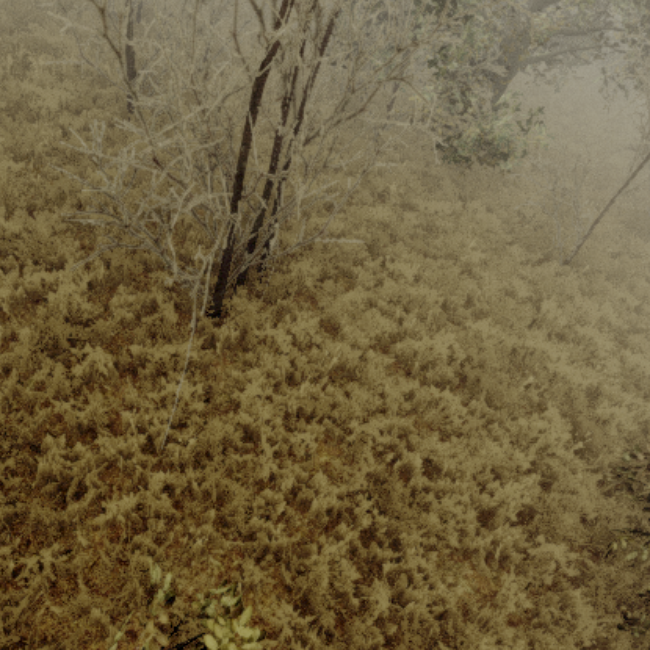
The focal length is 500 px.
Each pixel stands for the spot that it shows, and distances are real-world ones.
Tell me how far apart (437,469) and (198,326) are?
3.63 meters

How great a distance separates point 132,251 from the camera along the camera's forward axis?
774cm

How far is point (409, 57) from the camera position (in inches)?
223

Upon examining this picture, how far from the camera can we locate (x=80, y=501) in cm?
461

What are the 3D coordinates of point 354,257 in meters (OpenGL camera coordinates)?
(0.52, 1.23, -9.08)

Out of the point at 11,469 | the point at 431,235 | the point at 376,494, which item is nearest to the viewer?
the point at 11,469

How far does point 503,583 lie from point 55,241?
7082mm

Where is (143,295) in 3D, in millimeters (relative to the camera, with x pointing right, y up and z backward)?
(-2515, 415, -6792)

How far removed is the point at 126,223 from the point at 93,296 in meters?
2.55

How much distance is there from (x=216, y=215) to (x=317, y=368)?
3.84 m

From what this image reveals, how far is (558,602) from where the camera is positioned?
566cm

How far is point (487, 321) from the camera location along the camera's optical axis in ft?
26.9

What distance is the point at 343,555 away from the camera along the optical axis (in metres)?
5.30

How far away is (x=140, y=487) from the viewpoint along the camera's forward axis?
4878mm

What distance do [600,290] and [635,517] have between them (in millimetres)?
5023

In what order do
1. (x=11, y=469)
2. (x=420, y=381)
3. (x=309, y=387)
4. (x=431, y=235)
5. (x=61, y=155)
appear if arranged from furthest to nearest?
(x=431, y=235)
(x=61, y=155)
(x=420, y=381)
(x=309, y=387)
(x=11, y=469)

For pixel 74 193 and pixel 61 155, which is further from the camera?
pixel 61 155

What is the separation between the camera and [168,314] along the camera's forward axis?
21.0 ft

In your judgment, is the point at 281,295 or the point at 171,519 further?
the point at 281,295

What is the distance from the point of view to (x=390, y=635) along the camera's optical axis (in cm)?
501

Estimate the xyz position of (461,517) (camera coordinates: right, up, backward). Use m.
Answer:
(1.48, -2.10, -5.64)

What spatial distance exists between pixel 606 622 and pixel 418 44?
6298 millimetres

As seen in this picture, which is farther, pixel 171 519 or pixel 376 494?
pixel 376 494
